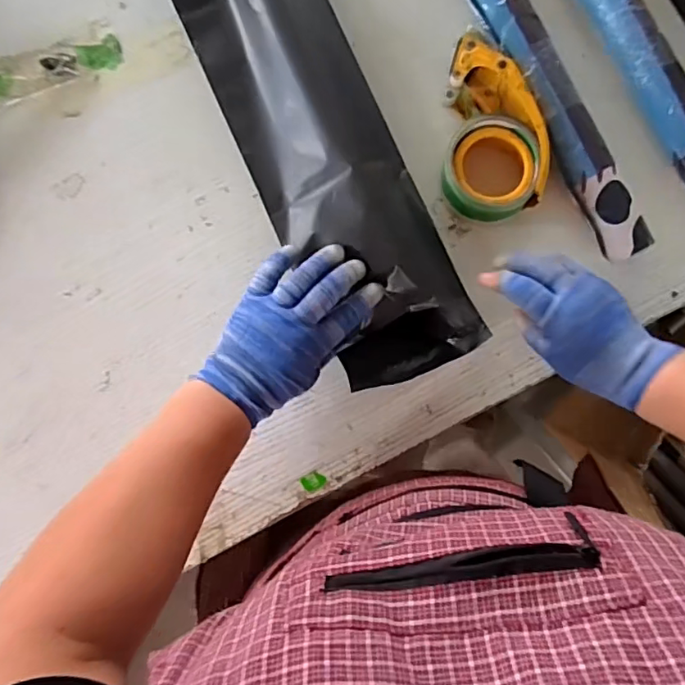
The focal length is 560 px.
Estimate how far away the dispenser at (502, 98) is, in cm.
50.4
